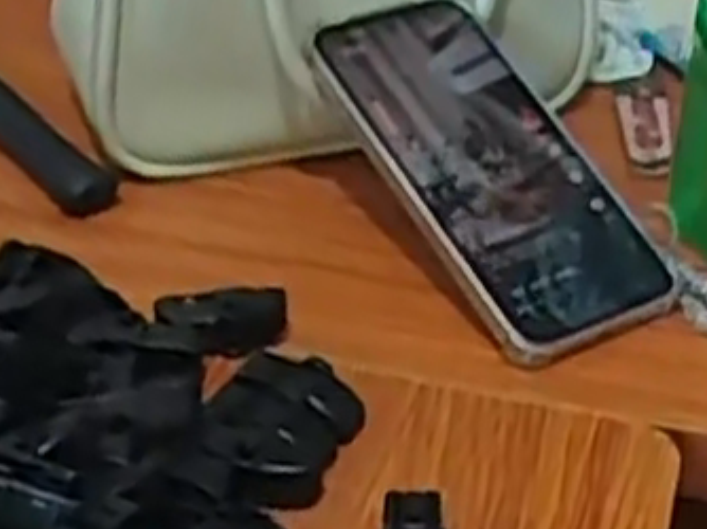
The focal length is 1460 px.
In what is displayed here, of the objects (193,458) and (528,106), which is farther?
(528,106)

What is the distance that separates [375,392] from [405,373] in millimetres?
18

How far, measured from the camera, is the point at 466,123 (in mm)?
565

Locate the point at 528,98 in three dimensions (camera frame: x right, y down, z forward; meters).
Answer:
(0.071, -0.067, 0.590)

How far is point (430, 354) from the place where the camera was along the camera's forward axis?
0.531 metres

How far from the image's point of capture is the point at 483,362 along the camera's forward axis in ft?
1.725

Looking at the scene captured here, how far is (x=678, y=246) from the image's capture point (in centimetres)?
57.8

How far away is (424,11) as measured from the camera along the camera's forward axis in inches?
23.68

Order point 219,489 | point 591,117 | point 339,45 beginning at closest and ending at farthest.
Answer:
point 219,489
point 339,45
point 591,117

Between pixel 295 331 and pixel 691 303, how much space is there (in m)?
0.149

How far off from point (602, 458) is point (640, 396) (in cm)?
3.7

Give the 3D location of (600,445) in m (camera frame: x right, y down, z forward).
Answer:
(0.083, 0.061, 0.485)

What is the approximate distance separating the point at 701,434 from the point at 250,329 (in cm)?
16.2

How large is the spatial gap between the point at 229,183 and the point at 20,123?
0.100 m

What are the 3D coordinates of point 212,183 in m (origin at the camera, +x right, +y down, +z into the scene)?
(-0.059, -0.034, 0.621)

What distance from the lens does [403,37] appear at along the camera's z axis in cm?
58.9

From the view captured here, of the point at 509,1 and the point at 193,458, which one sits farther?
the point at 509,1

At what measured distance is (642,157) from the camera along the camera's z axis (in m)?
0.635

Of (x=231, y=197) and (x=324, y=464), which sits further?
(x=231, y=197)

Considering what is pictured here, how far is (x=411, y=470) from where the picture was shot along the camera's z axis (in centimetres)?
46.9

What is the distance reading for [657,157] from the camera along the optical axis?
63.1cm

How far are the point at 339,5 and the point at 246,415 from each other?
0.213 metres

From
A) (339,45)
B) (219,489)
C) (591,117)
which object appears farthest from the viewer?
(591,117)
